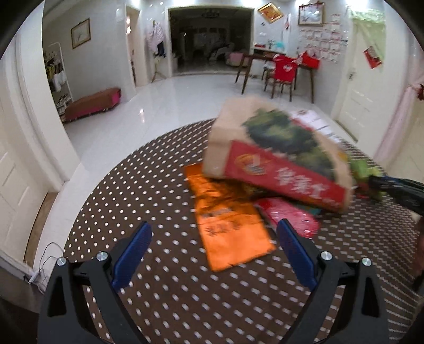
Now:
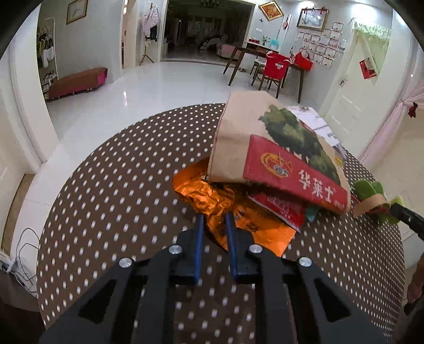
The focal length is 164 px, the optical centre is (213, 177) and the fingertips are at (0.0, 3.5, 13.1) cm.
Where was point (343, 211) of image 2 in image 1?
[341, 208]
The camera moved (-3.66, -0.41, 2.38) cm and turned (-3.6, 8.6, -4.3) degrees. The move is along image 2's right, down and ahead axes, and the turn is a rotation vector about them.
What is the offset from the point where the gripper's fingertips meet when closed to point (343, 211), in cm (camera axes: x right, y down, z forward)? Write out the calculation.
Same point in image 1: (341, 208)
Lens distortion: too large to triangulate
Estimated depth ≈ 14.4 cm
Right of the camera ≈ 15.4 cm
Down from the camera ≈ 4.0 cm
From the fingertips = (right, down, depth) − fingertips = (15.4, 4.0, 14.4) − (0.0, 3.5, 13.1) = (15.4, 0.5, 1.3) cm
If I closed now, would that point be between the fingertips? no
